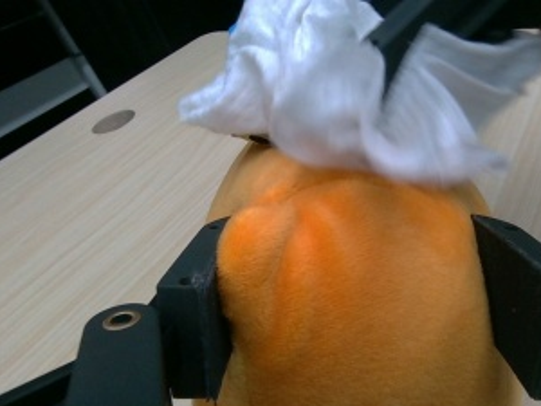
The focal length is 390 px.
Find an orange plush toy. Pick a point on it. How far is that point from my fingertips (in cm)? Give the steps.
Where the fingertips would meet: pixel (356, 242), depth ≈ 11.4 cm
Orange plush toy: pixel (366, 356), depth ≈ 7.1 cm
Forward = object depth - fingertip depth = 7.1 - 11.4 = -4.3 cm
Right of the fingertips ≈ -0.2 cm
Down from the fingertips ≈ 1.8 cm
Total distance = √(forward² + right² + down²) = √((-4.3)² + (-0.2)² + 1.8²) = 4.7 cm
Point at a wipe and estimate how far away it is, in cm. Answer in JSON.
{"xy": [298, 89], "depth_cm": 7.8}
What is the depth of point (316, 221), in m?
0.074
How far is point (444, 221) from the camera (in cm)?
8.2
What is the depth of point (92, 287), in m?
0.255
